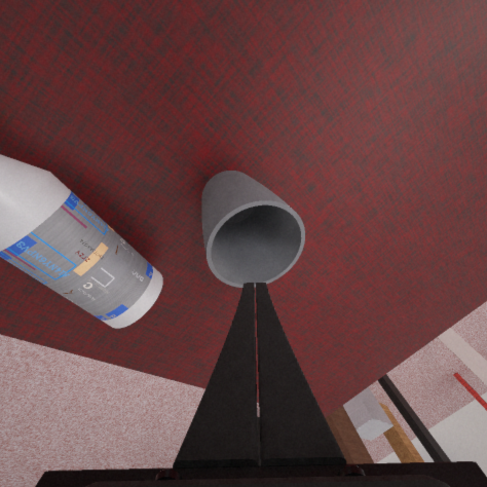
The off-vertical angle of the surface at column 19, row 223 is 71 deg.
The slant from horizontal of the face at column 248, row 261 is 85 deg.
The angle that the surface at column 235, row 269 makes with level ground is 86 deg.
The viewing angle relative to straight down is 36 deg.
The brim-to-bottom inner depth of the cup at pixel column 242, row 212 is 8.7 cm.
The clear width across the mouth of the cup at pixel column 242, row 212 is 7.0 cm.
